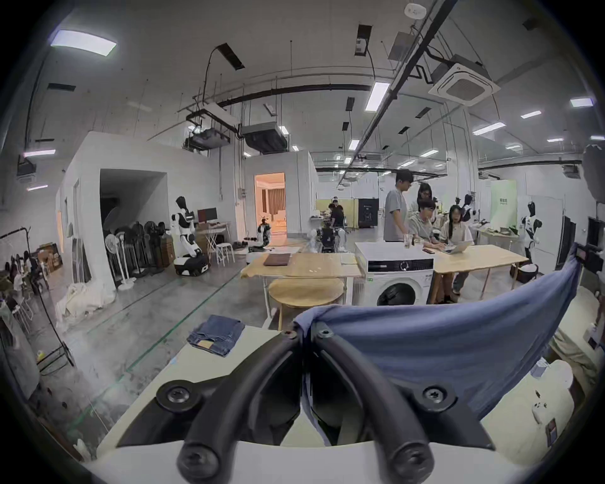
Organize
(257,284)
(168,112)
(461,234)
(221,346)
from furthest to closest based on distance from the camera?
(168,112) → (257,284) → (461,234) → (221,346)

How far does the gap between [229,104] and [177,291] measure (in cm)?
390.9

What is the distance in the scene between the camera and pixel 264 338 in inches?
33.82

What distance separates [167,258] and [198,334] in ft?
13.067

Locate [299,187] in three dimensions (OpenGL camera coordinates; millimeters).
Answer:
(-114, 1884, -5939)

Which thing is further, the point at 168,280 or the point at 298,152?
the point at 298,152

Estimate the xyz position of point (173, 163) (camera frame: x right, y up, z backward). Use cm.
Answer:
(-341.3, 209.4, -362.7)

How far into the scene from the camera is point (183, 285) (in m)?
2.700

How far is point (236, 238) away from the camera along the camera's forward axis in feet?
18.772

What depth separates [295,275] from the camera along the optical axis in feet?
4.401

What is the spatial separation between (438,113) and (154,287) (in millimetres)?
10120

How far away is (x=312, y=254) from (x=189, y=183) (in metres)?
4.557

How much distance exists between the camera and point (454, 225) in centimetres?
196.9

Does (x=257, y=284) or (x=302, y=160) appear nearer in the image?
(x=257, y=284)

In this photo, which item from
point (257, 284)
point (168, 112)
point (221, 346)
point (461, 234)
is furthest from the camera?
point (168, 112)

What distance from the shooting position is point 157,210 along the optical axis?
12.172ft

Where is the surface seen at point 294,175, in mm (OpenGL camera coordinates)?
(-297, 2271, -5855)

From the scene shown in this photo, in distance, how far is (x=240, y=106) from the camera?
4.548 m

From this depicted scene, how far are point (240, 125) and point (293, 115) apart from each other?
2804mm

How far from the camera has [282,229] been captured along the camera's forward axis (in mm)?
6650

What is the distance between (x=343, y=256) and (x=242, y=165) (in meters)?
5.568

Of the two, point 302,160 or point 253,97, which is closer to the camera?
point 253,97

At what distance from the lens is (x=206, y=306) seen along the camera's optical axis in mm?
2105
